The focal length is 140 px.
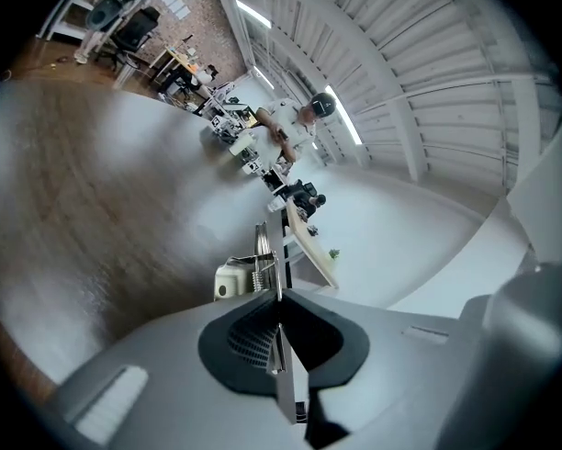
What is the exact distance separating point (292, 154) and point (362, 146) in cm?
310.6

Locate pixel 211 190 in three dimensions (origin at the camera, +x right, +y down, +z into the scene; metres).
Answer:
(-0.211, -0.105, 0.391)

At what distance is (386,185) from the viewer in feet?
7.754

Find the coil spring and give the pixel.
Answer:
(255, 278)

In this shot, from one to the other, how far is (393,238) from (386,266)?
0.444 m

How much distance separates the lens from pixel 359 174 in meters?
3.363

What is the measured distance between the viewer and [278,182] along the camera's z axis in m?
4.121

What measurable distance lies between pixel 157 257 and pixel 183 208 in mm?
128

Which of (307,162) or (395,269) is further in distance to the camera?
(307,162)

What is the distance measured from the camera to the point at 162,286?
0.149 m

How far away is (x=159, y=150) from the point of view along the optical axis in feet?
0.842

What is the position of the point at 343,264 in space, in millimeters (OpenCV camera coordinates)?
(865, 553, 1785)

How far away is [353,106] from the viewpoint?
2.283m

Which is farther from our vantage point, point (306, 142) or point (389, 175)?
point (389, 175)

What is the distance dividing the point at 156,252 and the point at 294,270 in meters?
2.280

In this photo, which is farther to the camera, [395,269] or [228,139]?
[395,269]

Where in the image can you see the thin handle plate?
[286, 388]

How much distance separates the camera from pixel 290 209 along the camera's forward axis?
1.637 m

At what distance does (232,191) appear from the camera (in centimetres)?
51.5
